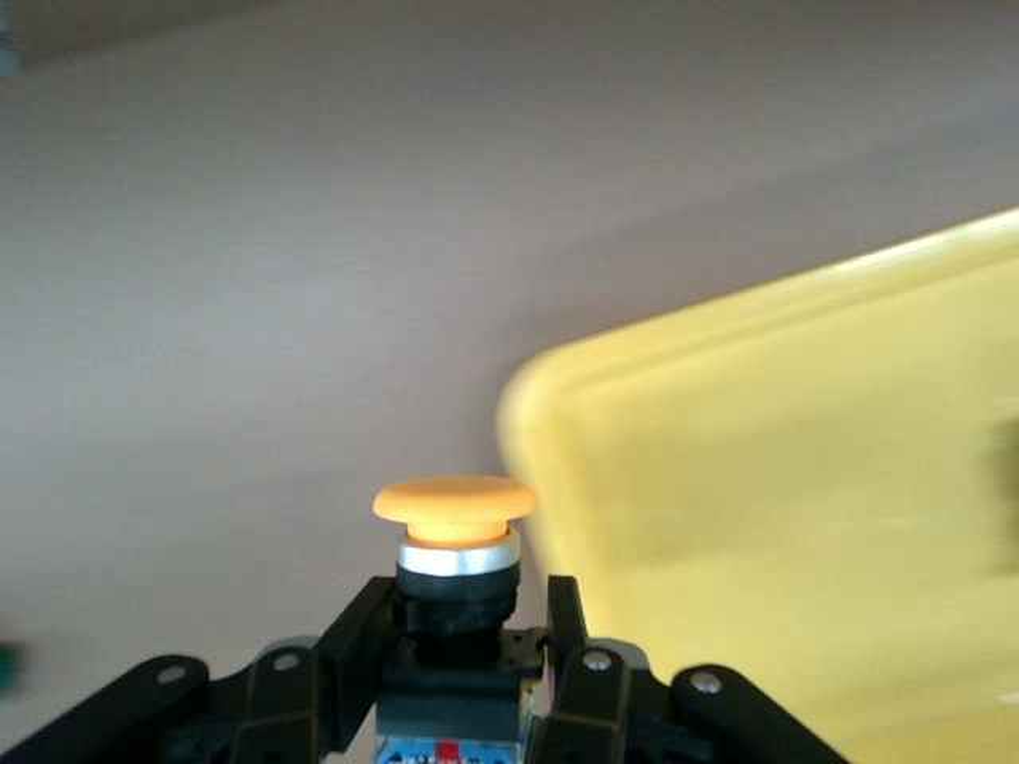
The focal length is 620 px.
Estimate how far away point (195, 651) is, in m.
0.327
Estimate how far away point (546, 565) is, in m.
0.305
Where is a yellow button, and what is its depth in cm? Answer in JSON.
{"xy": [454, 510], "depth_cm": 13.8}
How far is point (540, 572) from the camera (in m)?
0.311
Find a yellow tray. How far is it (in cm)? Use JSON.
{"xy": [773, 468], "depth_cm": 29.9}
